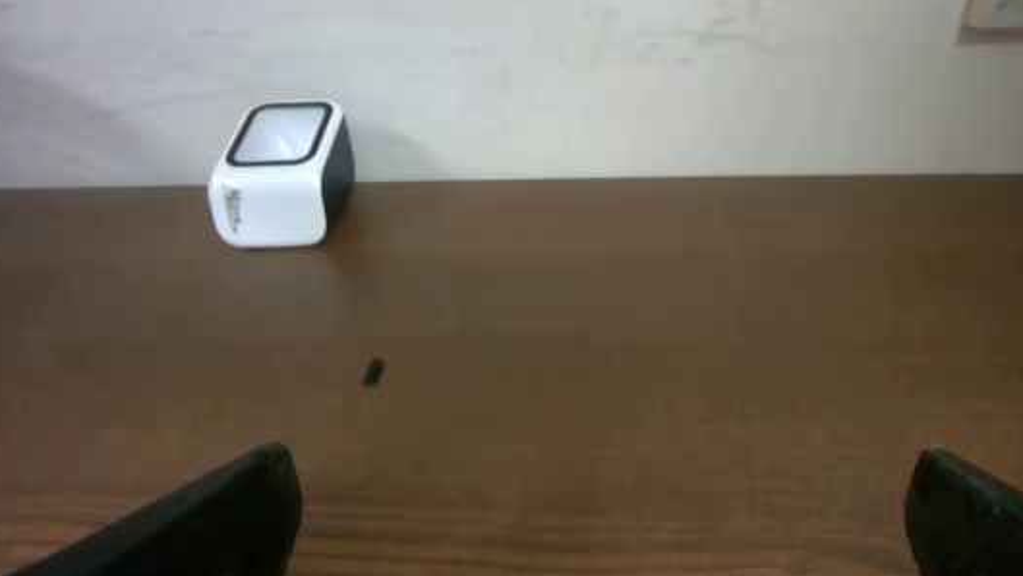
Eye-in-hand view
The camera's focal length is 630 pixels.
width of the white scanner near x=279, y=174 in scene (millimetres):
112
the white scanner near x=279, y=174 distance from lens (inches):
19.4
